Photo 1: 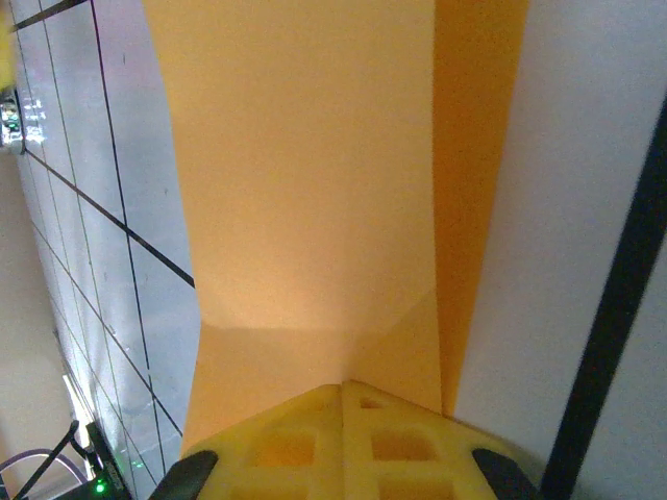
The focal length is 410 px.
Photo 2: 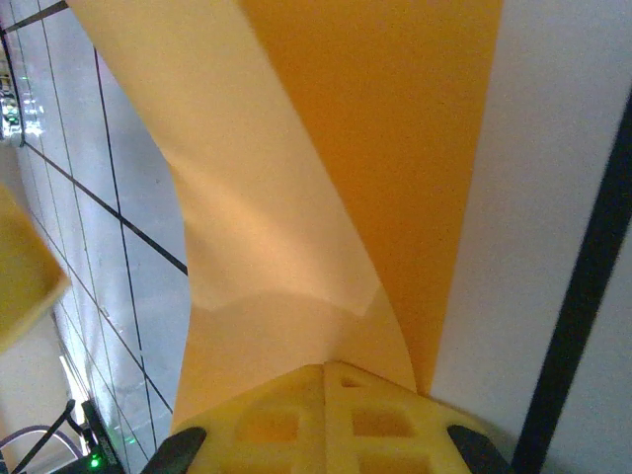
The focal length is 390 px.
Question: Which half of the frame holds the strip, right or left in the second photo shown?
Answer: right

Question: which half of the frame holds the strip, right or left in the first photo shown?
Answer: right

